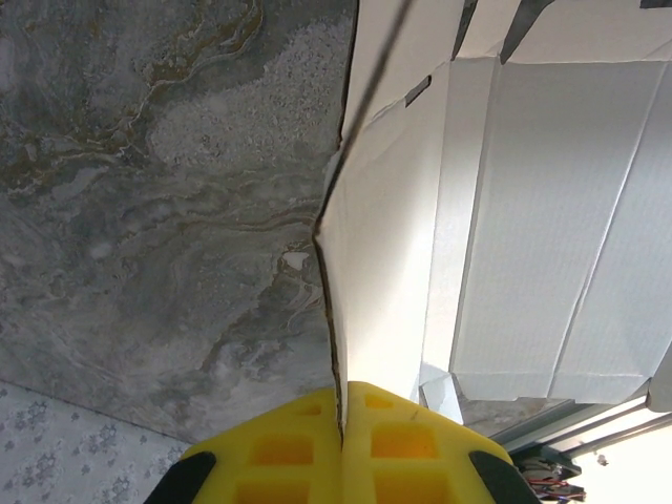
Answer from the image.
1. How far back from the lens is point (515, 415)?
roughly 424 mm
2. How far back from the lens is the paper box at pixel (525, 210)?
roughly 215 mm
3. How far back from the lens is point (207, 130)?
roughly 252 mm
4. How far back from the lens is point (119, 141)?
roughly 270 mm
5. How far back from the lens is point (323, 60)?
roughly 210 mm
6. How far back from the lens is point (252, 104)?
roughly 234 mm
